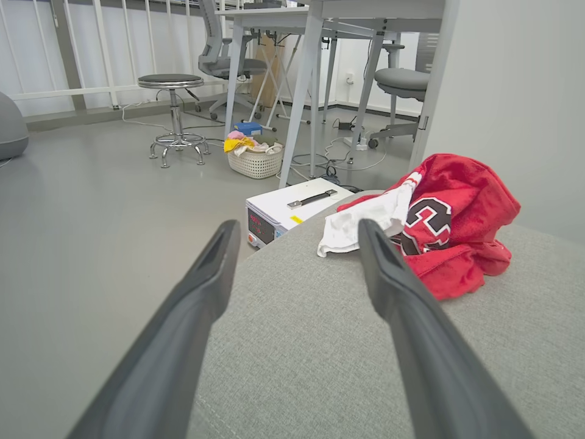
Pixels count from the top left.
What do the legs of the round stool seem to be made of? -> They look like shiny, chrome-like metal.
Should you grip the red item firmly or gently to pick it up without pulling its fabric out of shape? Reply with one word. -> Gently
Compute the depth of the point @ column 445, row 220 in camera coordinates. Use metres. -> Approximately 0.29 metres.
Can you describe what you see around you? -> I see a grey textured surface in front of my gripper, with a crumpled red and white piece of fabric lying on it. Beyond it is a grey floor with a white box, a basket of colourful items and a round stool. Desks, office chairs and some loose cables are further back.
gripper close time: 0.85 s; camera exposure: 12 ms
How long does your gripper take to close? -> 0.85 s
